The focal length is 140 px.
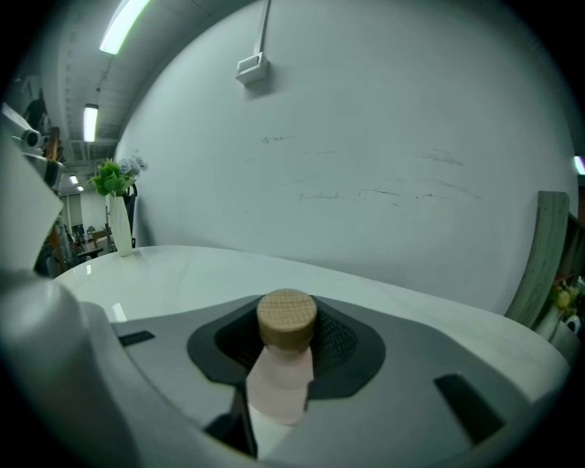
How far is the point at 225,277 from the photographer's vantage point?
293 mm

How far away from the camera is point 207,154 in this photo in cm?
40.0

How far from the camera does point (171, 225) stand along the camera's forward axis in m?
0.567

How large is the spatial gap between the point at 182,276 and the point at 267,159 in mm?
371

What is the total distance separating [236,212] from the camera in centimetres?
40.1

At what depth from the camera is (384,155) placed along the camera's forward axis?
243 mm

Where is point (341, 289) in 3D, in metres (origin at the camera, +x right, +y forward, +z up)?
(0.096, 0.250, -0.115)

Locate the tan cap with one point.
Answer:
(287, 318)

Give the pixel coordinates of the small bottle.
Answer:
(280, 375)

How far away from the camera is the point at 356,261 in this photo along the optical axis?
30.9 centimetres

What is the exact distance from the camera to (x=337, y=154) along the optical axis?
0.277m

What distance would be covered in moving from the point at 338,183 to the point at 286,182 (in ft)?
0.409

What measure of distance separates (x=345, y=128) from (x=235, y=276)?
422 millimetres

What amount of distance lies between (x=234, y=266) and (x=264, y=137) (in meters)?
0.349

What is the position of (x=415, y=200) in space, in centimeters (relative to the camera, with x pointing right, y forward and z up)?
(26.6, 23.8, 6.5)

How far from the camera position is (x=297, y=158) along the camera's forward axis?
0.309 meters

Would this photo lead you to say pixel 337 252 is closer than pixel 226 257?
Yes

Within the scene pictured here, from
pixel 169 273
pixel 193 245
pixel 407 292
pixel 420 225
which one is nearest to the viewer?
pixel 407 292

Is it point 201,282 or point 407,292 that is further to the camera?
point 201,282
